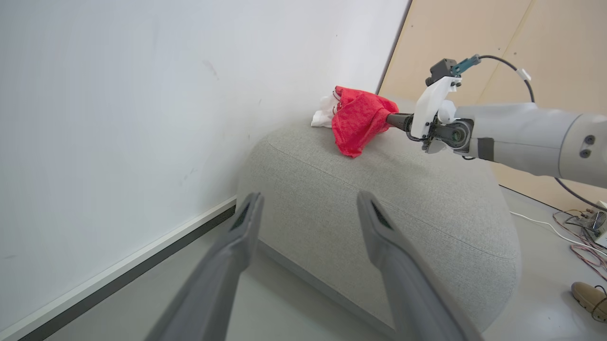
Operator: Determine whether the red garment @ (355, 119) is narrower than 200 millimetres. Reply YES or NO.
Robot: YES
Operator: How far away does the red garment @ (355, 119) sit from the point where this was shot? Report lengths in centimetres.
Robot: 44.2 centimetres
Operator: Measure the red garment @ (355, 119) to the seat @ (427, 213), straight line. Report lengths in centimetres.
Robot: 21.1 centimetres
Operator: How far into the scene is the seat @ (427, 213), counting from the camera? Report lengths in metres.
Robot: 0.381 metres
